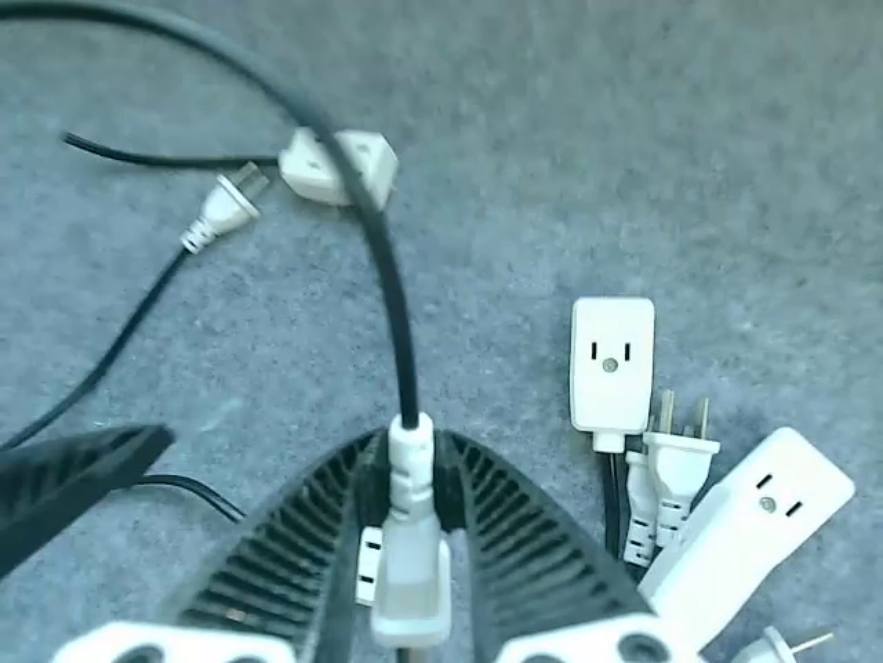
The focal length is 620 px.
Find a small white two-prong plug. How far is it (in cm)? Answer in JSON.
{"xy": [228, 207], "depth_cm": 30.0}
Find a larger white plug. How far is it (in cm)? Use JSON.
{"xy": [611, 330], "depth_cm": 22.6}
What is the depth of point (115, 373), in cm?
30.0
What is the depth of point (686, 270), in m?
0.250
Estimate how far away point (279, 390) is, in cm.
27.7
